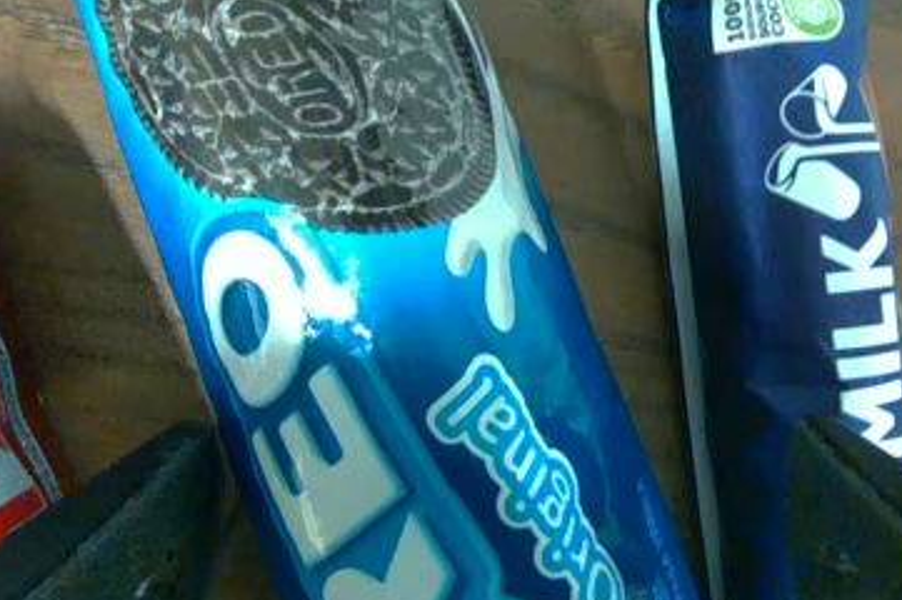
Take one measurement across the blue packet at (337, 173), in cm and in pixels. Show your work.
Physical span ≈ 3.9 cm
Edges: (163, 255), (500, 98)
Apparent span = √((500 - 163)² + (255 - 98)²) = 372 px
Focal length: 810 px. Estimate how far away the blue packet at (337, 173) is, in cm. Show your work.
Depth = focal length × physical span / apparent span = 810 × 3.9 / 372 = 8.5 cm
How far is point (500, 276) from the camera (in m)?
0.083
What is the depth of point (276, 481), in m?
0.081
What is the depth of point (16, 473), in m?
0.092
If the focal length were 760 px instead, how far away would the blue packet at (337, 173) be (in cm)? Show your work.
Depth = focal length × physical span / apparent span = 760 × 3.9 / 372 = 8.0 cm
